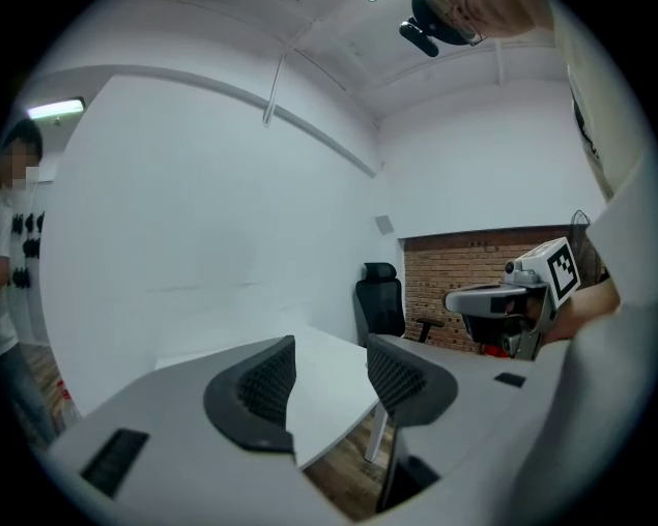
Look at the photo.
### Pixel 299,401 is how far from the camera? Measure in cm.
The distance from the camera to pixel 299,401 is 34.0 centimeters.

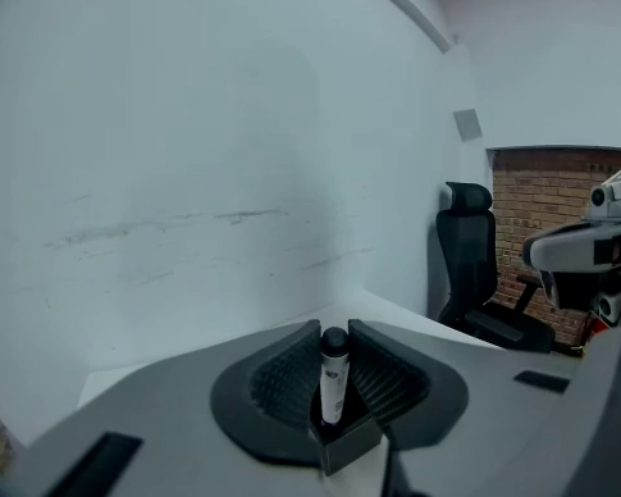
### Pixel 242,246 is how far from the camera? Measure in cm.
The distance from the camera to pixel 242,246 is 40.9 centimeters.

